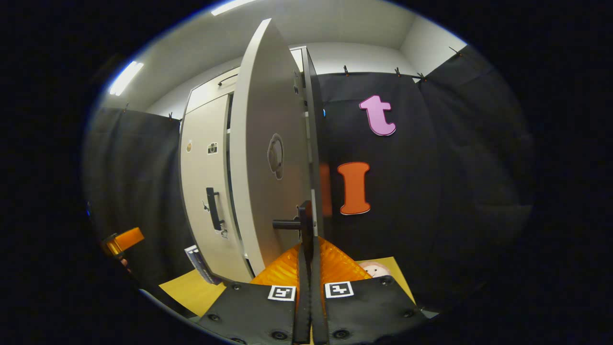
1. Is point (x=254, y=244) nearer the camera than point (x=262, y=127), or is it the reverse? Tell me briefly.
Should be point (x=254, y=244).
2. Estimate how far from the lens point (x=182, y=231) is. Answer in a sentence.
The camera is 77.7 cm from point (x=182, y=231).
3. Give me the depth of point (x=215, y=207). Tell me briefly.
Roughly 38.2 cm from the viewpoint.
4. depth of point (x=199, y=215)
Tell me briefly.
Maybe 44.4 cm.
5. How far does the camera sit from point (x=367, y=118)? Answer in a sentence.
I'd estimate 78.6 cm.
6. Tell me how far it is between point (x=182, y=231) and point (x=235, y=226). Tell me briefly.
Straight line: 83.3 cm.
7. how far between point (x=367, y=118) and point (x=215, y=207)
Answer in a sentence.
It comes to 88.1 cm.
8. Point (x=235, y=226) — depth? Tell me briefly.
Around 41.6 cm.
